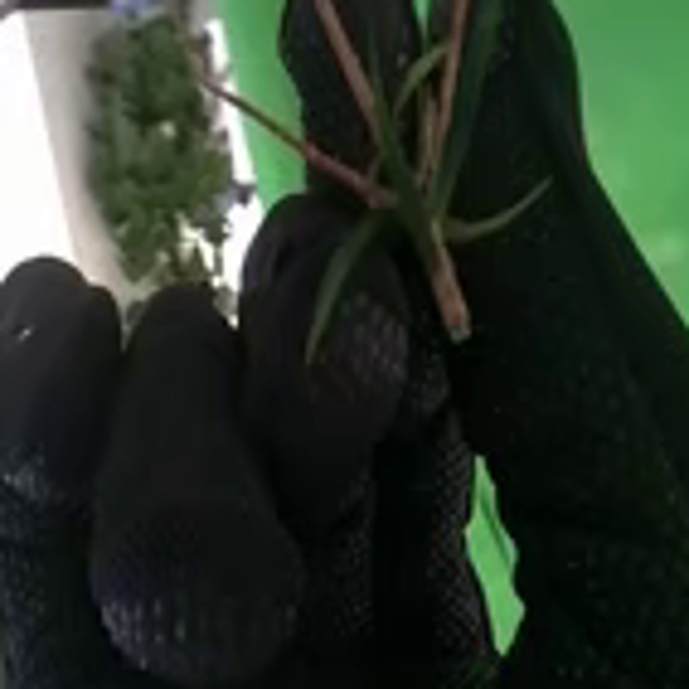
Operator: What's the depth to point (211,240)? (in feet)
Robot: Approx. 10.4 ft
Operator: If I'm looking through this camera, how far away is point (191,162)? (in feet)
Robot: Approx. 9.7 ft
Operator: Report the point-to-point distance between point (118,293) and point (211,240). (in feet)
Robot: Approx. 1.8 ft
Operator: Distance from point (225,225) to point (206,143)? (in feet)
Robot: Approx. 1.0 ft
